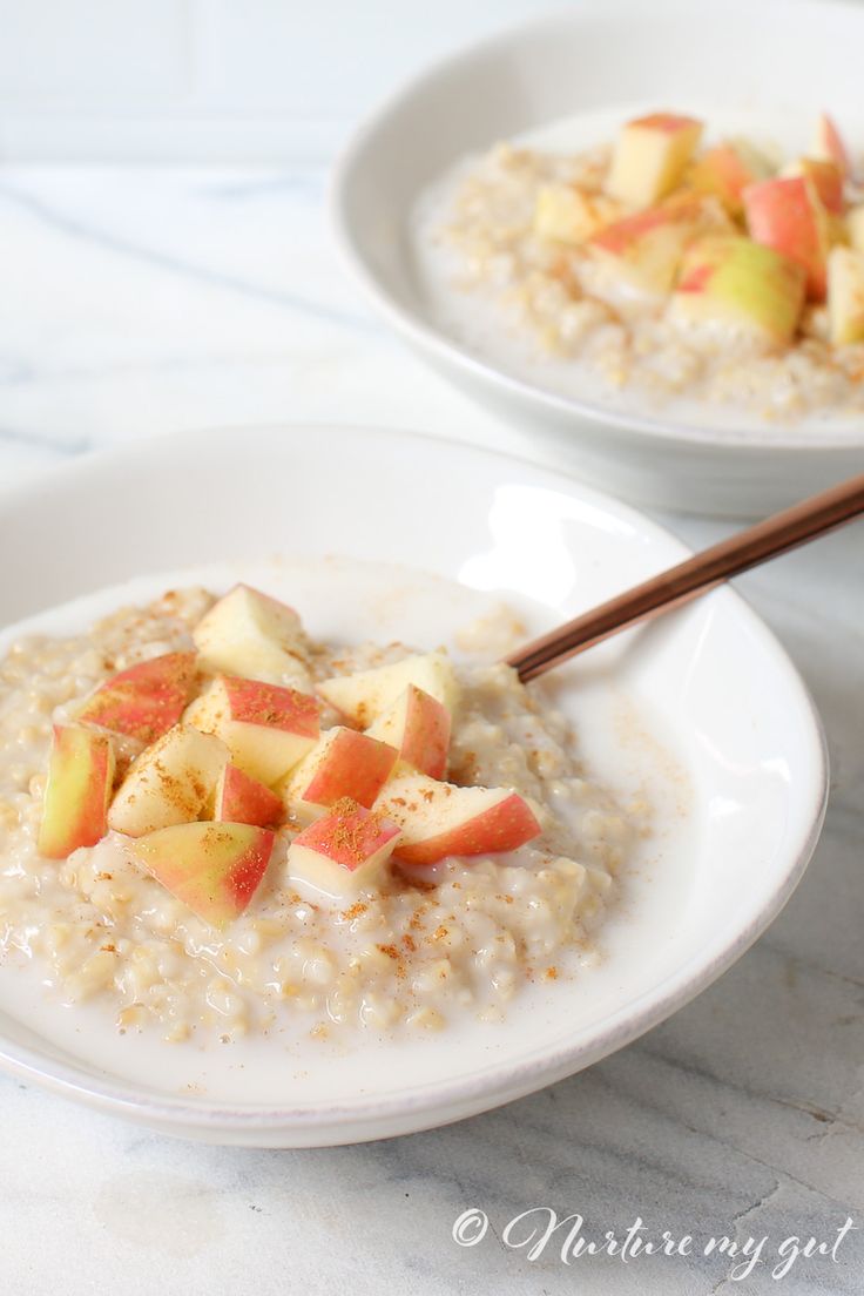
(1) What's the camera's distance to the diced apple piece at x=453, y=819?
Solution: 0.474 m
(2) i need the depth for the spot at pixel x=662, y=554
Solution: 0.552 m
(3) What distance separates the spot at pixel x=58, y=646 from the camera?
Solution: 0.540 m
